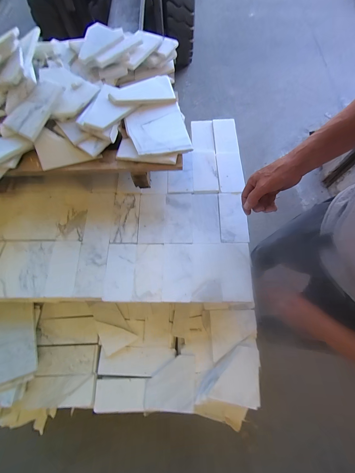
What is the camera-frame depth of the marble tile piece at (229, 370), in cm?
57.6
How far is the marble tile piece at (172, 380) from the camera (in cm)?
58.1
